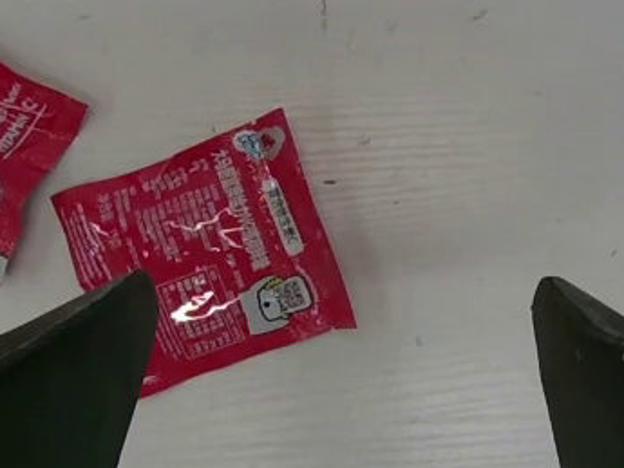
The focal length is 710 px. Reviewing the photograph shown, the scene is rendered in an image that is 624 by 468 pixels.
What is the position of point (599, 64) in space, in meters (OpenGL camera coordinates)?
(0.120, 0.071, -0.284)

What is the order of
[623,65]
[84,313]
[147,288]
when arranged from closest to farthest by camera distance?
1. [84,313]
2. [147,288]
3. [623,65]

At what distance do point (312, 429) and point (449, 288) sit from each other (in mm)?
80

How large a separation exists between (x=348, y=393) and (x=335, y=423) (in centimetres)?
1.4

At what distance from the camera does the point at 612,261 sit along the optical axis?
0.285 meters

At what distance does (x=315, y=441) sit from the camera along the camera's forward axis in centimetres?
29.2

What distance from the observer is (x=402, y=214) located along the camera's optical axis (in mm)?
288

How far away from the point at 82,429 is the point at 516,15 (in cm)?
24.0

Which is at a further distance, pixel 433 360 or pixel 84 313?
pixel 433 360

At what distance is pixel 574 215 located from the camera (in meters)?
0.285

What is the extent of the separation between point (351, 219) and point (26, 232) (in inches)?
5.17

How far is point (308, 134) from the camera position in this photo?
0.290 meters

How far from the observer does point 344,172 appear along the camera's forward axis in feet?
0.949

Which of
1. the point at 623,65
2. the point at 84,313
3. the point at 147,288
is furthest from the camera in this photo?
the point at 623,65

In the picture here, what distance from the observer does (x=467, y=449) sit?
0.289m

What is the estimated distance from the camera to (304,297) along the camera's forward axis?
0.939 feet

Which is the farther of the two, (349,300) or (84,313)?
(349,300)

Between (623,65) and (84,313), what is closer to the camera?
(84,313)

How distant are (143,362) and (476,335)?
6.79 inches

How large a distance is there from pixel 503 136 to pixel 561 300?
16.9 cm

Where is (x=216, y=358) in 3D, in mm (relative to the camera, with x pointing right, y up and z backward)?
(-38, -50, -290)

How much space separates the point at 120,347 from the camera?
0.441ft

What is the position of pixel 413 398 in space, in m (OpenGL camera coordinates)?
(0.042, -0.067, -0.290)
